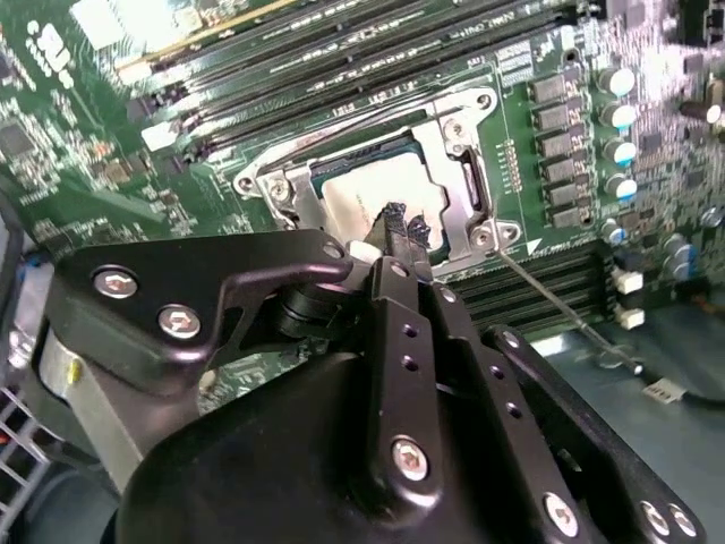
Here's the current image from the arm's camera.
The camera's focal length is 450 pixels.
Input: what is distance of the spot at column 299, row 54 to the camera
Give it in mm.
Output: 150mm
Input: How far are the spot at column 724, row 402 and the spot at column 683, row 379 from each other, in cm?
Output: 1.6cm
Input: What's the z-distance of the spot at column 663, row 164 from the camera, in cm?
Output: 17.4cm
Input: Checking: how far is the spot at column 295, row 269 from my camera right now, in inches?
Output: 3.9in
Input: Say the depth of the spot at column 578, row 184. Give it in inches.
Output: 7.0in
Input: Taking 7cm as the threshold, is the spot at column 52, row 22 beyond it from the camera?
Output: yes
